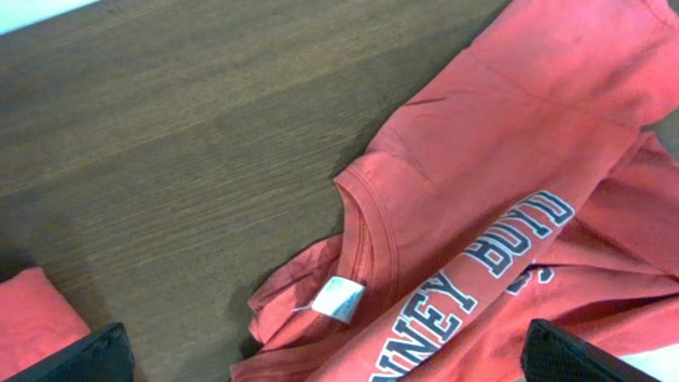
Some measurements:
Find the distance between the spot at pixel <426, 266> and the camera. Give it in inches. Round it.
Roughly 13 inches
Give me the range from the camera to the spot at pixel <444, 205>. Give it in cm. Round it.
Roughly 36 centimetres
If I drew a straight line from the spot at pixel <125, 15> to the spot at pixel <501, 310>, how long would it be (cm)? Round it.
Roughly 42 centimetres
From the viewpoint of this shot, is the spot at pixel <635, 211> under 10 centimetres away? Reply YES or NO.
NO
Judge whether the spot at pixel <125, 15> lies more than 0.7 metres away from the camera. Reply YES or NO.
NO
